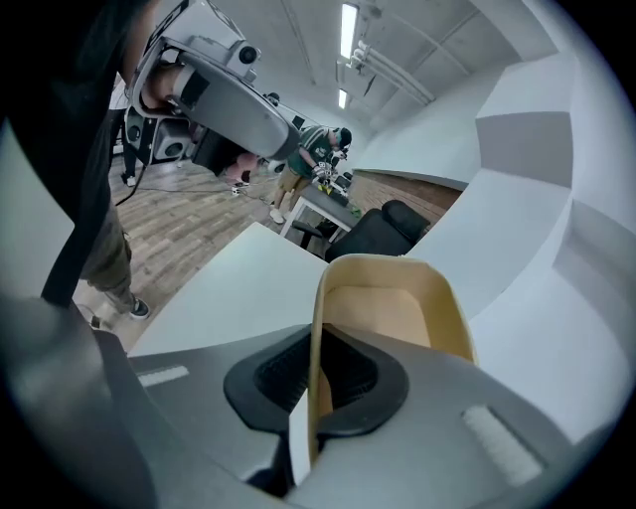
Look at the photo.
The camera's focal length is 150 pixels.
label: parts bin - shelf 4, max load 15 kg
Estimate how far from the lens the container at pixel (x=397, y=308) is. 13.1 cm
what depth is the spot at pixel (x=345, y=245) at 106.9 cm
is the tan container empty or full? it looks empty.
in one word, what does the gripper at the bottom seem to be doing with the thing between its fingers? gripping
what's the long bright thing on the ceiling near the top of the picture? a light fixture
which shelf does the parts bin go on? shelf 4
